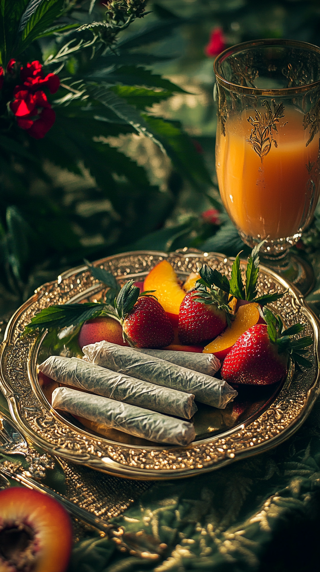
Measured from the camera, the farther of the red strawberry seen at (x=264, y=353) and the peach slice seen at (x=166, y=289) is the peach slice.
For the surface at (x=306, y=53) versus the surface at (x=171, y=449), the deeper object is the surface at (x=306, y=53).
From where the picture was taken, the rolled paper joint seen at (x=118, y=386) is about 43 cm away.
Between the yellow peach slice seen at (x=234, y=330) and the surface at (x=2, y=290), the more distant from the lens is the surface at (x=2, y=290).
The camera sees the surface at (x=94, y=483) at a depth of 41 cm.
